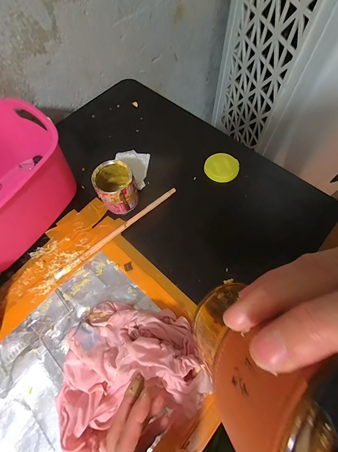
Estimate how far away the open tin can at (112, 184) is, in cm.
38.1
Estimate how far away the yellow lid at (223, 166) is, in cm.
42.4
